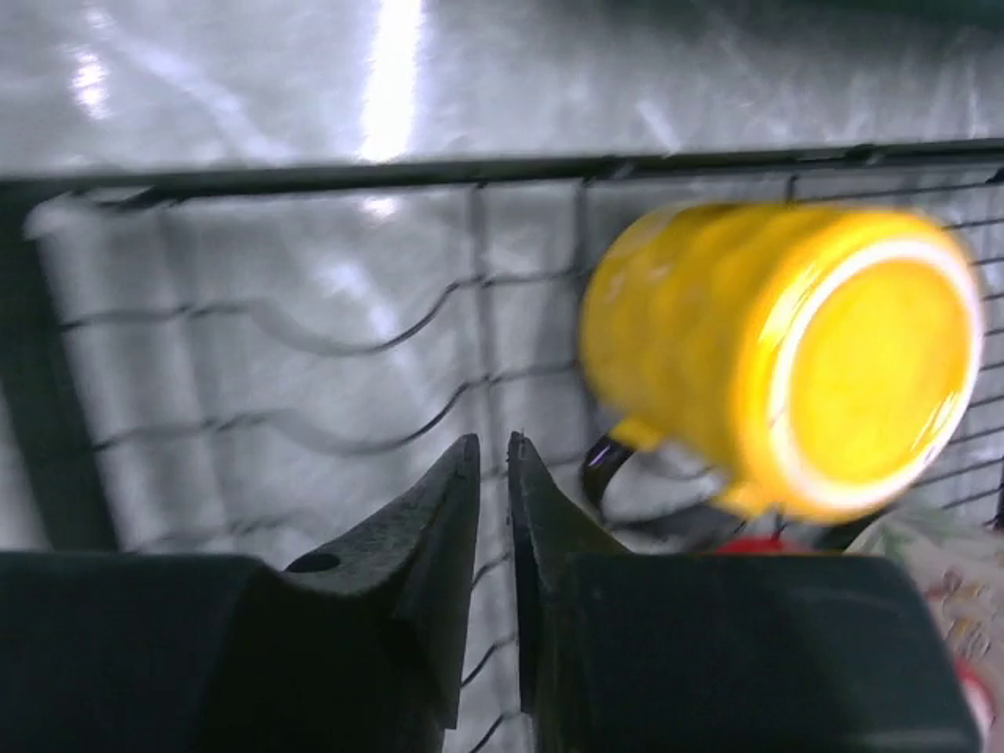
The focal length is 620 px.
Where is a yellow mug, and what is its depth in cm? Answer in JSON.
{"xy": [796, 341], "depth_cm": 14.2}
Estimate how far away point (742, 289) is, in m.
0.149
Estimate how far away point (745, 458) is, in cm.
15.1
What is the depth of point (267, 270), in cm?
20.4
